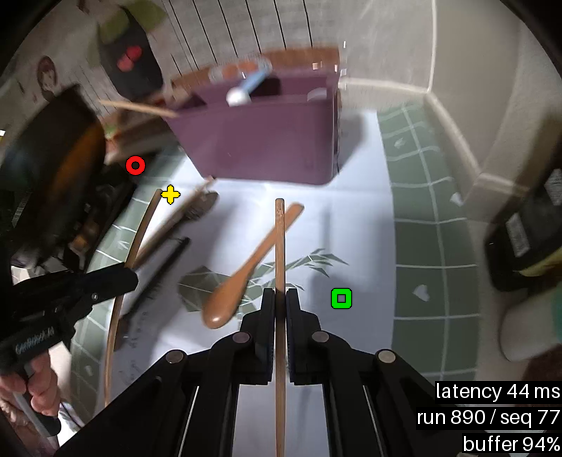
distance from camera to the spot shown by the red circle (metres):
0.361
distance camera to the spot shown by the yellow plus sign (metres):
0.275
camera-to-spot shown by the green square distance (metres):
0.169
